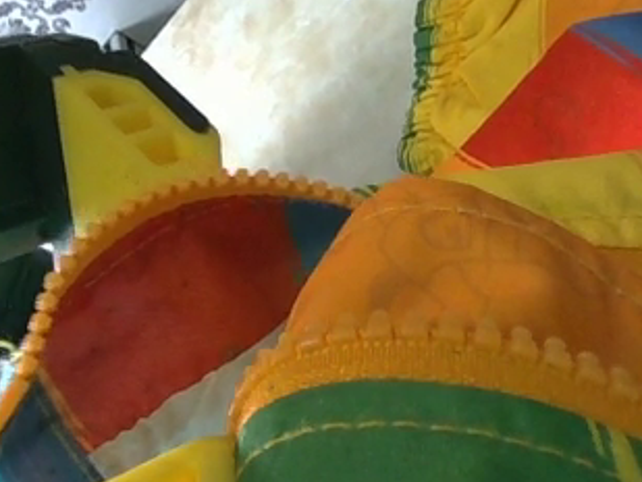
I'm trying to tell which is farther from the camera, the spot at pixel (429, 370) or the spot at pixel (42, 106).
The spot at pixel (42, 106)
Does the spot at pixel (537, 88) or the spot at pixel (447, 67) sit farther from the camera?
The spot at pixel (447, 67)
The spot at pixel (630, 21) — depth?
25.9 cm
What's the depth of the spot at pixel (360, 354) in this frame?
7.7 cm
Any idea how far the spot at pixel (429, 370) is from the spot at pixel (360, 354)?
0.7 cm
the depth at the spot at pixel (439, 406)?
7.0 cm
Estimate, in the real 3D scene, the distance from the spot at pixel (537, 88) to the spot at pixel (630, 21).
3.5 cm
